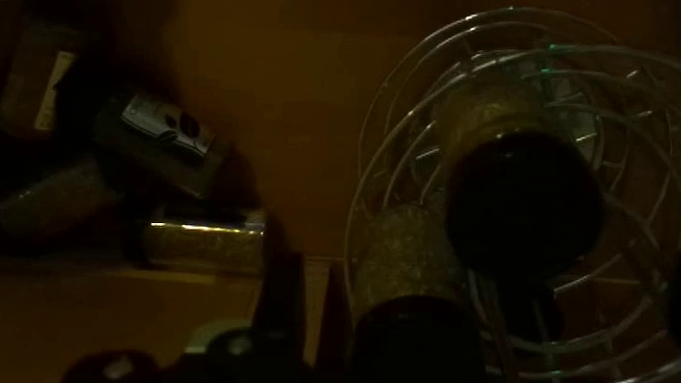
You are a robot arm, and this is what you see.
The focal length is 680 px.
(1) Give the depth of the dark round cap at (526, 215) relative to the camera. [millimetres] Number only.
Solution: 195
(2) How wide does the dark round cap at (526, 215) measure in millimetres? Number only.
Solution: 45
